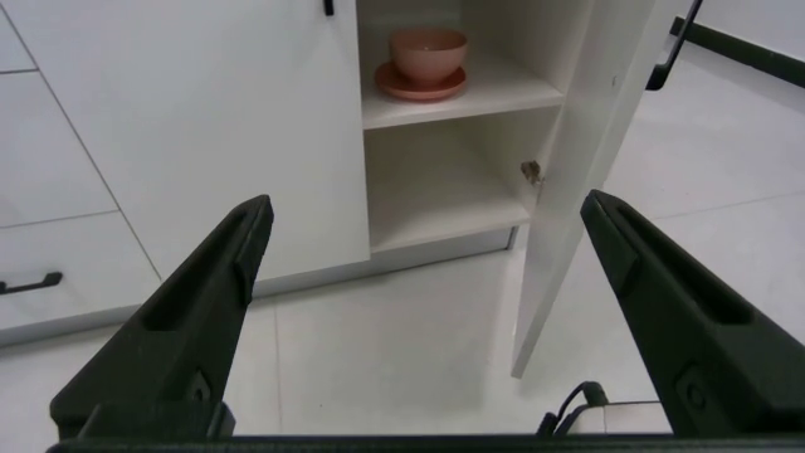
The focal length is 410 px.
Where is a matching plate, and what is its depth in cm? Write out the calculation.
Position in the image: (421, 86)
Edges: (374, 80), (465, 86)
Apparent size = sqrt((465 - 374)^2 + (86 - 80)^2) = 91 px
True size ≈ 16.0 cm
Depth = focal length * true size / apparent size = 410 * 16.0 / 91 = 72.1 cm
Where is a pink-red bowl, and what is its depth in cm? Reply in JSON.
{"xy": [428, 53], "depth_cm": 67.6}
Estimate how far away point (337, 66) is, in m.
0.57
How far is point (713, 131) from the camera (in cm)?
145.9
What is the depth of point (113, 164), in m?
0.58
